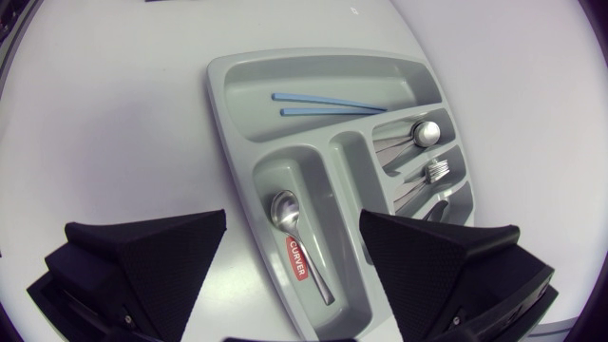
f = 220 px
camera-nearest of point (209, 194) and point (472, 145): point (209, 194)
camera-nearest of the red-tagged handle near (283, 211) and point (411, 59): the red-tagged handle near (283, 211)
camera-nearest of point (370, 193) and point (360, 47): point (370, 193)
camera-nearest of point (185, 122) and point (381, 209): point (185, 122)
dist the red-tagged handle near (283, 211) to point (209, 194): 2.5 inches
